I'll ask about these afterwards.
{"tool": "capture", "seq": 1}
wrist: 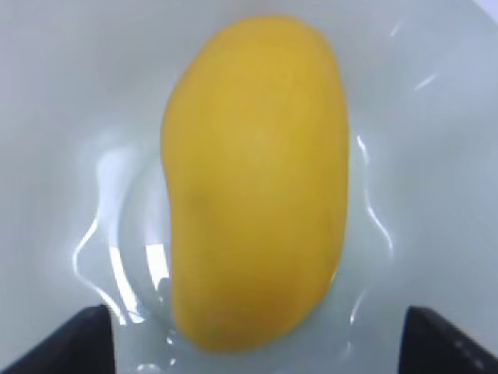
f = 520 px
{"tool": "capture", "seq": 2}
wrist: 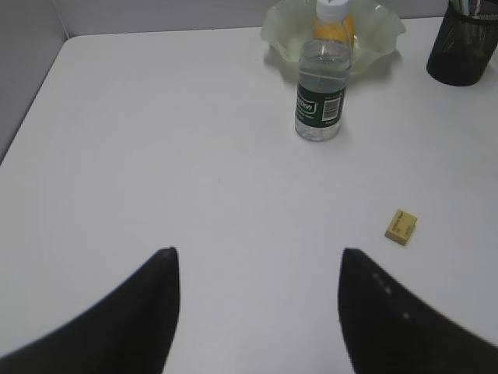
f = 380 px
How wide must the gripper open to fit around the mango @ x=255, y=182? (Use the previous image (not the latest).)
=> Approximately 6.0cm.
